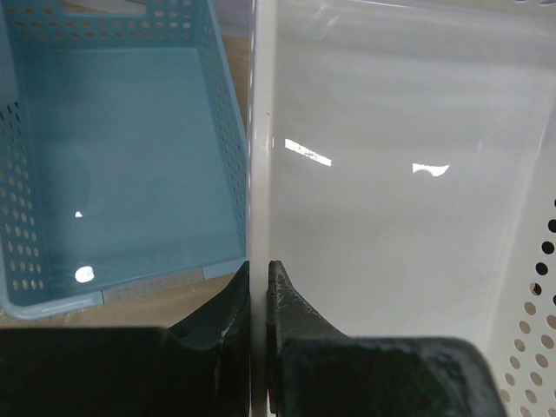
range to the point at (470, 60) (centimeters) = 20.4
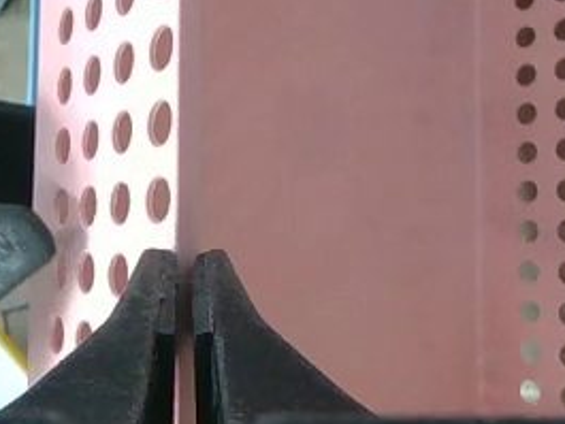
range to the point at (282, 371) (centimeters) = 9.1
